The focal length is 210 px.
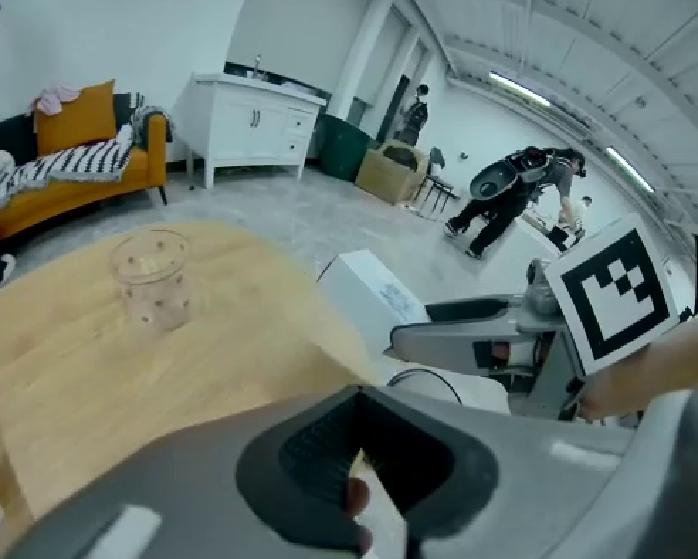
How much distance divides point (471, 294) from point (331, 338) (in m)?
1.49

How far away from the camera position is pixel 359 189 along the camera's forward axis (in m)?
2.43

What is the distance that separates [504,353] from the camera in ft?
0.38

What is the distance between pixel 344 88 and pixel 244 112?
5.746 ft

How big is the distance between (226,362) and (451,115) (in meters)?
5.85

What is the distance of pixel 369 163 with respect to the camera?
2305mm

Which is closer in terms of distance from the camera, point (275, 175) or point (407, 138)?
point (275, 175)

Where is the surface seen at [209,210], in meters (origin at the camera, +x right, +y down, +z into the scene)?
(-0.871, -0.428, 1.189)

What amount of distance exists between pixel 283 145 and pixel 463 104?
4.61 m

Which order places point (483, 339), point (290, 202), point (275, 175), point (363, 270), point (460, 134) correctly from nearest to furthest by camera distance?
point (483, 339) < point (363, 270) < point (290, 202) < point (275, 175) < point (460, 134)

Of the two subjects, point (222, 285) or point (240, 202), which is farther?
point (240, 202)

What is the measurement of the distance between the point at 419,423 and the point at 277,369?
19.6 centimetres

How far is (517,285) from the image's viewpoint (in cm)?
148.5

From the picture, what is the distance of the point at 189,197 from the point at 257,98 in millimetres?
848

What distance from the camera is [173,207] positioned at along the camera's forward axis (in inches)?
43.34

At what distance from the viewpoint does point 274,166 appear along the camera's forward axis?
2181 millimetres

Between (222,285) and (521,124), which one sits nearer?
(222,285)

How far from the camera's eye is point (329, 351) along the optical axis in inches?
10.41

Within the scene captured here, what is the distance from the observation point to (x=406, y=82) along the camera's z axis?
297.2 cm

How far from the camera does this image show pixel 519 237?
1380 mm

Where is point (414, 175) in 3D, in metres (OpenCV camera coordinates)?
(0.757, -1.217, 2.298)

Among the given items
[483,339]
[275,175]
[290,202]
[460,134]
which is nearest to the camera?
[483,339]

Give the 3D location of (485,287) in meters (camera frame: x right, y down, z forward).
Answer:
(1.147, 0.064, 1.617)
